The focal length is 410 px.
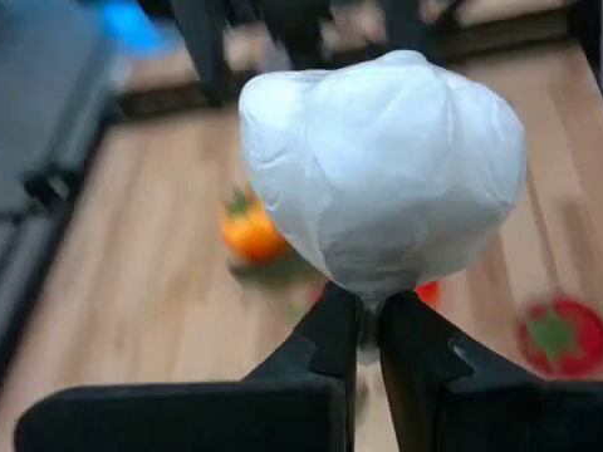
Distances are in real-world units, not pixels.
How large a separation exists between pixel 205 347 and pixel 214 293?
63mm

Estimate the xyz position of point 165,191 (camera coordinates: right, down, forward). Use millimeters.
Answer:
(-194, -49, 599)

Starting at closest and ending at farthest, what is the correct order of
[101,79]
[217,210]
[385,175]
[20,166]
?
[385,175], [217,210], [20,166], [101,79]

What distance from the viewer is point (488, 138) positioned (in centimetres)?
8.2

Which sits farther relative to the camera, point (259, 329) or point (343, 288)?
point (259, 329)

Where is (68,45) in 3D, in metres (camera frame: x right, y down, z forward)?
(-1.655, -1.286, 3.013)

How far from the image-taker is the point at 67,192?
64.0cm

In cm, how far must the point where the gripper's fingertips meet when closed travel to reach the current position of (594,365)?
27.5

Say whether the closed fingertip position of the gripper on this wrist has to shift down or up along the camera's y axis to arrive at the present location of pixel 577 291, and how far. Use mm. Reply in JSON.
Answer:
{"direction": "down", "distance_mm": 41}

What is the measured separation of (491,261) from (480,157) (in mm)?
357

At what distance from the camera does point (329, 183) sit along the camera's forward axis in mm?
81

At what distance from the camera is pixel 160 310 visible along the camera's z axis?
19.52 inches

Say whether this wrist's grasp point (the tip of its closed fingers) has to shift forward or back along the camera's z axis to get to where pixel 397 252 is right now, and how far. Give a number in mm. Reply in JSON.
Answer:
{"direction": "back", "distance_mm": 22}

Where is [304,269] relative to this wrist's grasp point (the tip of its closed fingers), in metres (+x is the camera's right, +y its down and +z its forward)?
(-0.014, 0.026, 0.329)

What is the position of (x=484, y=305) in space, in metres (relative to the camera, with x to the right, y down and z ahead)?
(0.176, 0.077, 0.379)

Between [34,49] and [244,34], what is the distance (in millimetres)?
3198

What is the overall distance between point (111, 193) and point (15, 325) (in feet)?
0.701

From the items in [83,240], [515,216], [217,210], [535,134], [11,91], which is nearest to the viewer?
[515,216]

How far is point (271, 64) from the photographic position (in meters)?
0.641

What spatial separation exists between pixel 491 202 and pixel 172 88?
0.707m

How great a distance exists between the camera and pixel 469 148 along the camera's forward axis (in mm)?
80

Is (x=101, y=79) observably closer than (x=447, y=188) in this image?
No

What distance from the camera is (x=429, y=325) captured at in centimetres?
7.6

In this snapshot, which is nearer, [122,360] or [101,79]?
[122,360]

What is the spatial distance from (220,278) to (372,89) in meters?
0.435

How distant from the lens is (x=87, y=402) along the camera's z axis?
1.45 inches

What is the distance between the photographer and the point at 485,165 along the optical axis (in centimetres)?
8.1
